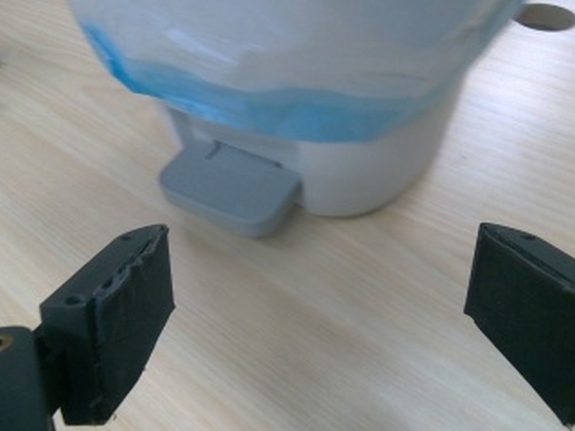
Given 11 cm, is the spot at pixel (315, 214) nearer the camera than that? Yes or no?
no

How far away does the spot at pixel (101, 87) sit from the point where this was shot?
30.9 cm

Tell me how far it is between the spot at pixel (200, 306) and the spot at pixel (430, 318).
10.9 cm

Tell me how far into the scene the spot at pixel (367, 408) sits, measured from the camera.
16.0 cm

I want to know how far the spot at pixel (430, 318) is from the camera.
18.1 cm

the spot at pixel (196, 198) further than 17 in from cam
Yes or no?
no

